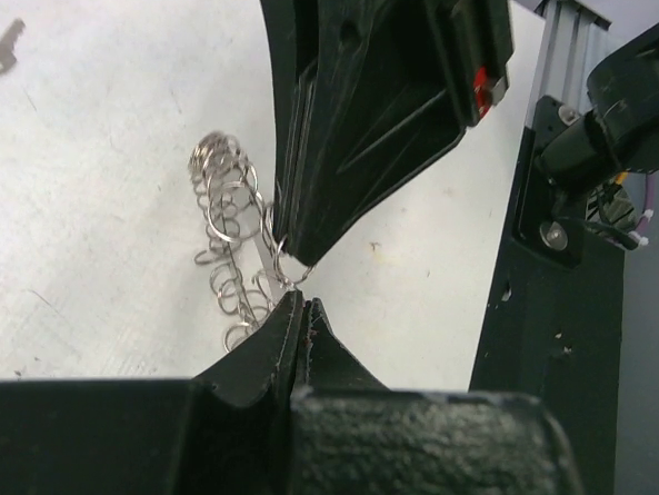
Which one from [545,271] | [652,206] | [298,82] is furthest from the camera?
[652,206]

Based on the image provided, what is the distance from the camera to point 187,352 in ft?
0.894

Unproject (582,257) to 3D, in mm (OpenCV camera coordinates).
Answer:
(236, 9, 411)

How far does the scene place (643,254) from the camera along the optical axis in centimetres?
44.4

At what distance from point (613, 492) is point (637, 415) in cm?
7.0

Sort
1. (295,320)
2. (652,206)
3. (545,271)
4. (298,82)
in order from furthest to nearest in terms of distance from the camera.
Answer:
(652,206) > (545,271) > (298,82) > (295,320)

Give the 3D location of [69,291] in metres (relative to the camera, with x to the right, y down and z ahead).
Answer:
(-0.161, 0.028, 0.264)

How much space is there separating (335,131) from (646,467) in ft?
1.266

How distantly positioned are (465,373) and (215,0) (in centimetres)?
38.7

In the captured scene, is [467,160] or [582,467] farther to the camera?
[467,160]

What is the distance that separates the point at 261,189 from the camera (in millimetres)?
334

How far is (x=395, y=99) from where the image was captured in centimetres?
14.7

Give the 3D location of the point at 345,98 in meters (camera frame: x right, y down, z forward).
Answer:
(0.005, -0.045, 0.133)

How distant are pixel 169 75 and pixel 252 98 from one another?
0.225 ft

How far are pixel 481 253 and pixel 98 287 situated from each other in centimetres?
29.8

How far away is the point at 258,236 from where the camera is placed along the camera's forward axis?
31.7 centimetres

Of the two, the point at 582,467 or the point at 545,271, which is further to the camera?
the point at 545,271

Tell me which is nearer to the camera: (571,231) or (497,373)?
(497,373)

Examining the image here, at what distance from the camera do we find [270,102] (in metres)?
0.371

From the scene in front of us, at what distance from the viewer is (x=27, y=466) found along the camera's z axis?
0.096 ft

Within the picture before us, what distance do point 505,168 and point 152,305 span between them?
0.343 meters

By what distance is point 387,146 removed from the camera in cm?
15.4

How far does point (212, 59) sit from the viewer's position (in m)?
0.371
